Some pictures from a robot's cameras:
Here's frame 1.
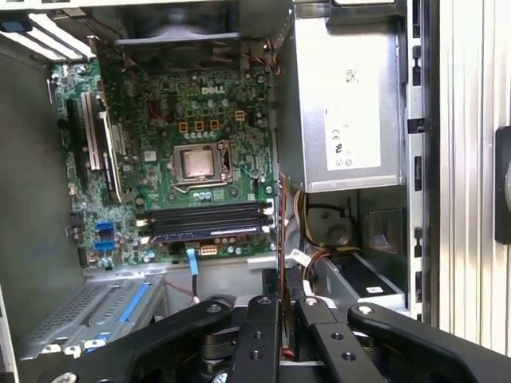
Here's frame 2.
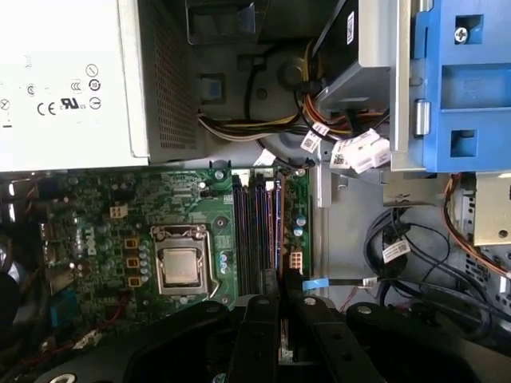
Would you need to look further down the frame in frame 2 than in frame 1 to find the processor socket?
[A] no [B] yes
[B]
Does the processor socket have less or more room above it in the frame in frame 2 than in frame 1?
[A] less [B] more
[B]
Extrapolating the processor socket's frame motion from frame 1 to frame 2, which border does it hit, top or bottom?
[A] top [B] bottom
[B]
